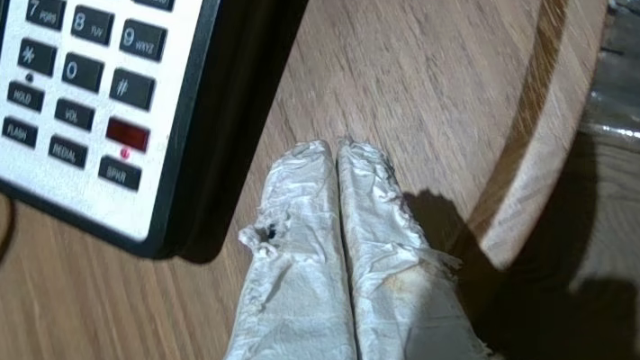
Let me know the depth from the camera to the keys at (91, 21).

176 mm

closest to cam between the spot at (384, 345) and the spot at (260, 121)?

the spot at (384, 345)

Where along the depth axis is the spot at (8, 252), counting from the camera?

229 mm

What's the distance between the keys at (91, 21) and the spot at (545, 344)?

690 mm

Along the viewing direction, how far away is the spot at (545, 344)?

720 mm

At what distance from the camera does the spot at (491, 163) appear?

176 mm

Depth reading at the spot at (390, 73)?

186 mm

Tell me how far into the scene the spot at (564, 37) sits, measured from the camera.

166 mm

